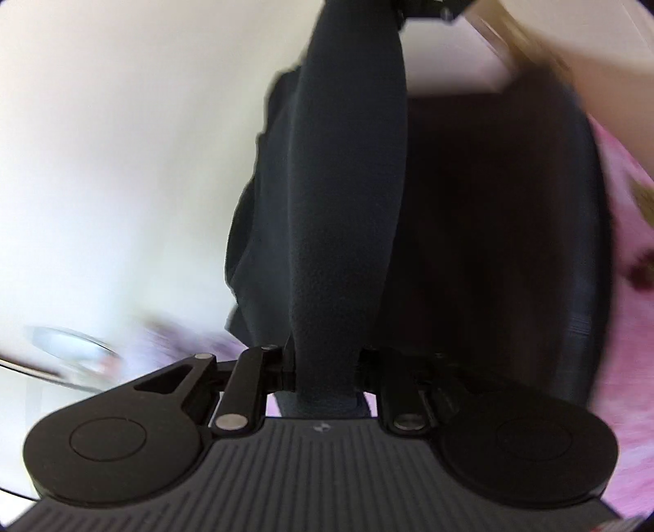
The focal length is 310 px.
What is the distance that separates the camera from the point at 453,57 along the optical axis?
0.326 meters

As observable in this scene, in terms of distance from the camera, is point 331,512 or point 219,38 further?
point 219,38

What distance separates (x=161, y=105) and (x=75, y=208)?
26.4 cm

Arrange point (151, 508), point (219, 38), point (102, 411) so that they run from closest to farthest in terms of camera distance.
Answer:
point (151, 508)
point (102, 411)
point (219, 38)

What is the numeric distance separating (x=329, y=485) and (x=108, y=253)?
24.50 inches

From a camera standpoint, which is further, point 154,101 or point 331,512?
point 154,101

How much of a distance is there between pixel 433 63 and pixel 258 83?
250mm

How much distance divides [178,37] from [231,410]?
0.529 m

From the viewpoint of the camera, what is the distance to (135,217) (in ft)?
1.530

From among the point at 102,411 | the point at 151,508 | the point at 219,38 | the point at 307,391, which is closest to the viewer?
the point at 151,508

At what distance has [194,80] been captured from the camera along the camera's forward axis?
0.387m

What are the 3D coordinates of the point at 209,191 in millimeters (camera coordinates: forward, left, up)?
(444, 178, 124)

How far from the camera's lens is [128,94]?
0.373 meters

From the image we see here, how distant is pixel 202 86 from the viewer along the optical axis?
391 mm

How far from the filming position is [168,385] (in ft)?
0.263

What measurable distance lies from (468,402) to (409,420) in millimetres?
16

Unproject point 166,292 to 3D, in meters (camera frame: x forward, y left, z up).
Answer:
(0.534, 0.301, -0.041)

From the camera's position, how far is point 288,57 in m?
0.350

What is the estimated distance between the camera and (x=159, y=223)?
472 millimetres

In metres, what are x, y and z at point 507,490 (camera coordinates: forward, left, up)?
(0.036, -0.033, -0.039)

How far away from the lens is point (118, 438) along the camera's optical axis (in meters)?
0.048

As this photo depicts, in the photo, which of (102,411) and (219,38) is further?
(219,38)

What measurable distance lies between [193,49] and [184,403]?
51.5 centimetres
